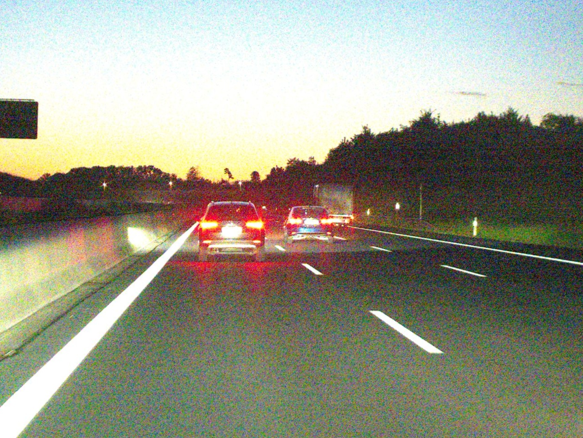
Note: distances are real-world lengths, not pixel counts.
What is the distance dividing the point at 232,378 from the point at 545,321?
7891mm

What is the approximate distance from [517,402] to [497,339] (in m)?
5.77

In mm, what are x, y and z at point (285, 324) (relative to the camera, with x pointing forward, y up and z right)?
(19901, -1320, -79)

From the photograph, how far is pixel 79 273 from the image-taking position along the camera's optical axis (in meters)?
27.8

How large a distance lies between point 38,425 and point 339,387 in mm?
3263

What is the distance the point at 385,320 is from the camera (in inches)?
807

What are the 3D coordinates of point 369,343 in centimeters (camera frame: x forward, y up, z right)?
(1748, -136, 86)

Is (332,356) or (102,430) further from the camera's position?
(332,356)

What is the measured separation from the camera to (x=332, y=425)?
1095cm

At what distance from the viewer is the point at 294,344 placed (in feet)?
56.0

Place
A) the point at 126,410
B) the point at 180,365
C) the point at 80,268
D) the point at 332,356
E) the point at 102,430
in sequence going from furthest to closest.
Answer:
the point at 80,268
the point at 332,356
the point at 180,365
the point at 126,410
the point at 102,430

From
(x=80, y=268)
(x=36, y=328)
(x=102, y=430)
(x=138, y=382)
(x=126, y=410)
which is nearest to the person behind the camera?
(x=102, y=430)

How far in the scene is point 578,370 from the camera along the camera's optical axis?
14.8m

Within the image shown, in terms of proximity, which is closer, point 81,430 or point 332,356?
point 81,430

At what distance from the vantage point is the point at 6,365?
1481 centimetres

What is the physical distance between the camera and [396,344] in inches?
676

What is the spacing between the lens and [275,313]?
21.9 metres

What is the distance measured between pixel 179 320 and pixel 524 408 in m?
8.76

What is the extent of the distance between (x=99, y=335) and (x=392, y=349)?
138 inches

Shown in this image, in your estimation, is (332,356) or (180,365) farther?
(332,356)

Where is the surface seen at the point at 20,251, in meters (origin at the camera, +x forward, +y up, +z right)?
(20.85, -0.42, -3.59)

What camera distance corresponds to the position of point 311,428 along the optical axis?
35.3 feet

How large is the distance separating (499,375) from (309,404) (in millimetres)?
2687
